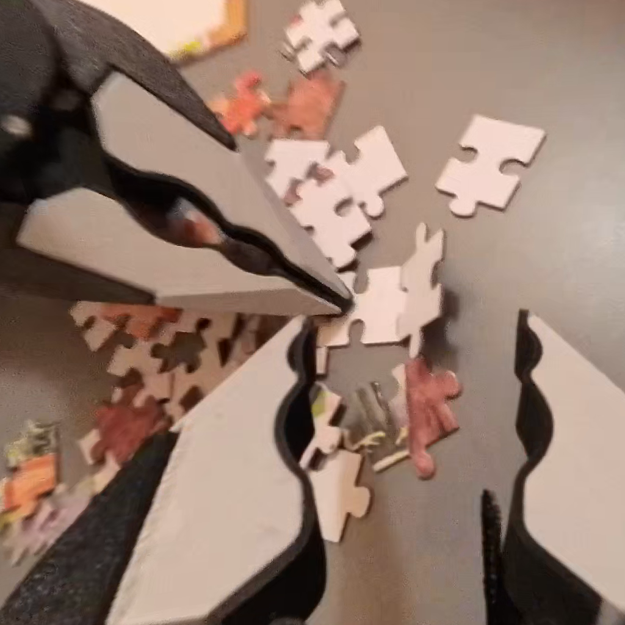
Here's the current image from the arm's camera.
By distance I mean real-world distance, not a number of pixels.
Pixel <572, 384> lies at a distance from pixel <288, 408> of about 5.8 cm.
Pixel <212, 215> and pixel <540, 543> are 15.8 cm apart.
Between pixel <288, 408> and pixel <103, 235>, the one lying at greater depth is pixel <103, 235>.
